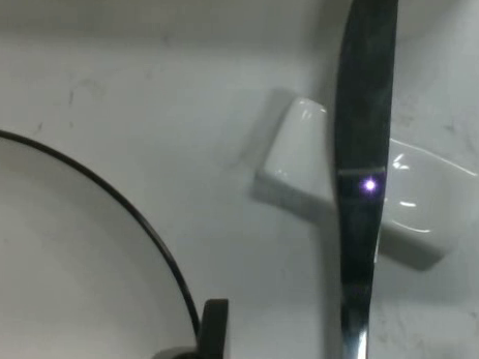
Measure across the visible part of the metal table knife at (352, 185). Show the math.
True size ≈ 1.6 cm
Edges: (335, 184), (384, 187)
Apparent size = sqrt((384 - 335)^2 + (187 - 184)^2) = 49 px
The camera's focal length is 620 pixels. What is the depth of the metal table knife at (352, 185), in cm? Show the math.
Depth = focal length * true size / apparent size = 620 * 1.6 / 49 = 20.2 cm
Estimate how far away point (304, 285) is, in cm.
22.1
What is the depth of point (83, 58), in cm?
23.3
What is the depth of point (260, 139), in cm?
22.7
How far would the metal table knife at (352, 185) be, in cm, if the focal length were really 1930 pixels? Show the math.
Depth = focal length * true size / apparent size = 1930 * 1.6 / 49 = 63.0 cm
